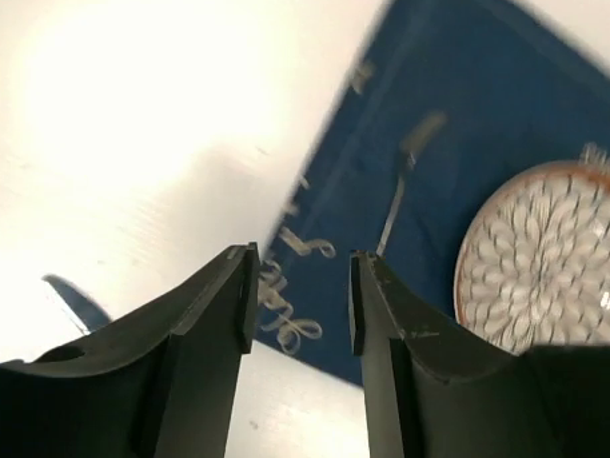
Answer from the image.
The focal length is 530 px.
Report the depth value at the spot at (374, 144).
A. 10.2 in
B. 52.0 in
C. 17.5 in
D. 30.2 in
C. 17.5 in
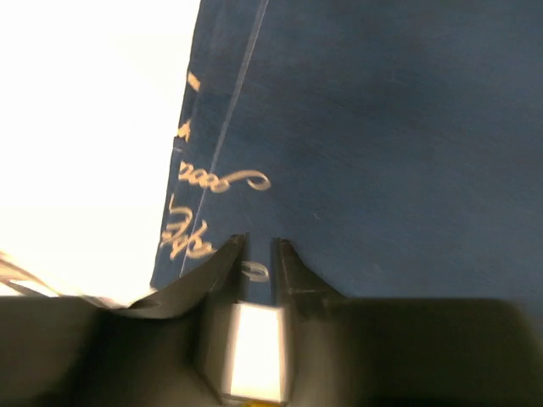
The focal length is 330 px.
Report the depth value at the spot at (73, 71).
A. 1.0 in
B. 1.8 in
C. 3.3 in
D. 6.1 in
D. 6.1 in
